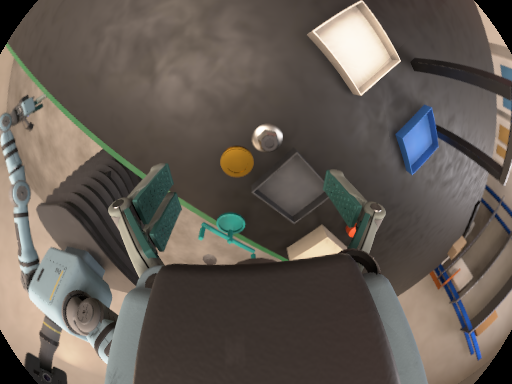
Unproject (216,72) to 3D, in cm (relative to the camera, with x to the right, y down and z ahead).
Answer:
(-6.0, -18.1, 21.7)

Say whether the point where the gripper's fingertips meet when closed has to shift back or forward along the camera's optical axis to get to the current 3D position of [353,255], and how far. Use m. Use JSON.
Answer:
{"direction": "back", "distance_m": 0.084}

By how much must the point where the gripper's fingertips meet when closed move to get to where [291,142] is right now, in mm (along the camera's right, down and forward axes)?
(67, -80, 161)

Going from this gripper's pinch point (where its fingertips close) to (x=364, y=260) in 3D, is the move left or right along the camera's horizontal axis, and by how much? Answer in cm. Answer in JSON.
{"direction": "right", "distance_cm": 4.0}

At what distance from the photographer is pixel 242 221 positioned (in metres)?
0.386

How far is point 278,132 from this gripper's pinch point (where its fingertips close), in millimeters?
175

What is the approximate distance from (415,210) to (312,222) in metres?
0.438

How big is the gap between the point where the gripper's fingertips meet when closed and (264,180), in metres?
0.178

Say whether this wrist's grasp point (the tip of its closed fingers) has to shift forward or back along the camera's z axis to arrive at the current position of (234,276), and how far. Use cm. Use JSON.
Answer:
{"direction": "back", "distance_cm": 11.2}

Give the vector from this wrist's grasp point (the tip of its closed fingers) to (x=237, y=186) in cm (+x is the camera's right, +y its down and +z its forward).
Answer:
(-3.1, -0.4, 20.7)

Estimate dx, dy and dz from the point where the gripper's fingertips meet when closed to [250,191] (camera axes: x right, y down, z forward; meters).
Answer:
(-0.006, 0.006, 0.216)

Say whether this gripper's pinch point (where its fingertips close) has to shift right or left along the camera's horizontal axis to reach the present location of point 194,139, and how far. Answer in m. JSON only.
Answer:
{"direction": "left", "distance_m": 0.100}

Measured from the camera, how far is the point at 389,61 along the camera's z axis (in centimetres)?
19.4

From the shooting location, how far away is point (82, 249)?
0.314 meters

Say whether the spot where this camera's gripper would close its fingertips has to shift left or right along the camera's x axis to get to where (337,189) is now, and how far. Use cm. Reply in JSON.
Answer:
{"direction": "right", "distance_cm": 6.2}

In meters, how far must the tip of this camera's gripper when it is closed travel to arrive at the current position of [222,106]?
0.180

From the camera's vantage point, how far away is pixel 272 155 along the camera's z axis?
12.06 inches

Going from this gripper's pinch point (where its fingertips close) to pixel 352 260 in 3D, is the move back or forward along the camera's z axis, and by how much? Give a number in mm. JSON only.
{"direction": "back", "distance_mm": 111}

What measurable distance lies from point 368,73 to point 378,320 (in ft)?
1.162

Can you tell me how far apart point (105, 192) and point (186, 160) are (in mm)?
308
